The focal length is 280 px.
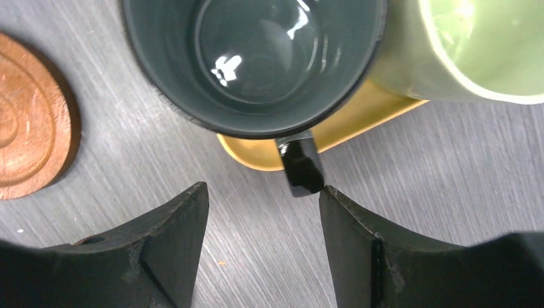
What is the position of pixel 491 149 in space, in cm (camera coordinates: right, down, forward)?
(16.2, -0.6, 20.0)

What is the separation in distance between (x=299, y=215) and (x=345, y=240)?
0.350 feet

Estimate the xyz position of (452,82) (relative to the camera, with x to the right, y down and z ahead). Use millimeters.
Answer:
(67, -27, 101)

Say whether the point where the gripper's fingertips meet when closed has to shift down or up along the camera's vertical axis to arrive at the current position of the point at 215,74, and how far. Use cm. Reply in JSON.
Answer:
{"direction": "up", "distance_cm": 6.9}

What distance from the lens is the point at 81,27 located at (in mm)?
170

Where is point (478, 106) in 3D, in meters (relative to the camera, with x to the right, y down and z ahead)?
(0.146, -0.036, 0.192)

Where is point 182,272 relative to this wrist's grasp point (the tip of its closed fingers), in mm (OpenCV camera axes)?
(-30, 26, -43)

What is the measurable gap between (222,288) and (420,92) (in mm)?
196

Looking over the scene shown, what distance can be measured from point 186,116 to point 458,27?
18.0 cm

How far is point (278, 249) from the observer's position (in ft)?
0.702

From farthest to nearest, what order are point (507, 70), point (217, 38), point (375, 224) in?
point (217, 38) > point (507, 70) > point (375, 224)

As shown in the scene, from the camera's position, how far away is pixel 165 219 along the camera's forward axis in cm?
9.4

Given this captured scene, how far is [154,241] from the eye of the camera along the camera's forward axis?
0.081 m

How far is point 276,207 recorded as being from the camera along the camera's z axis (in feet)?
0.673

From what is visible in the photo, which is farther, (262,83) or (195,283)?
(195,283)

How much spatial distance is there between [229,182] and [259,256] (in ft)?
0.211

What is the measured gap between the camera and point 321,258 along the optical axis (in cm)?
21.7

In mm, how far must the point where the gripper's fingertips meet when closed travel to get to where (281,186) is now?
53

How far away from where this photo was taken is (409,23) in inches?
3.98

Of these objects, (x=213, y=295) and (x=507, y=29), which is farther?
(x=213, y=295)

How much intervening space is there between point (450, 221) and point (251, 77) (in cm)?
18.6

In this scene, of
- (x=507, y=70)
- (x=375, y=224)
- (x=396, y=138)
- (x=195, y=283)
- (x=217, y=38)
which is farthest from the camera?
(x=195, y=283)

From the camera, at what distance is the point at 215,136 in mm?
191

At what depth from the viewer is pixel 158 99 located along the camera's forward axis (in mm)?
183

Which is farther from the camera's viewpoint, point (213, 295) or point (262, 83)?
point (213, 295)

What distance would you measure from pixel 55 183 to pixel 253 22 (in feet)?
0.575

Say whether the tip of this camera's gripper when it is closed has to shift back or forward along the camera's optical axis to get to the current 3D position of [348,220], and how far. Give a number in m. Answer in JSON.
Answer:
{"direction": "back", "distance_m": 0.052}
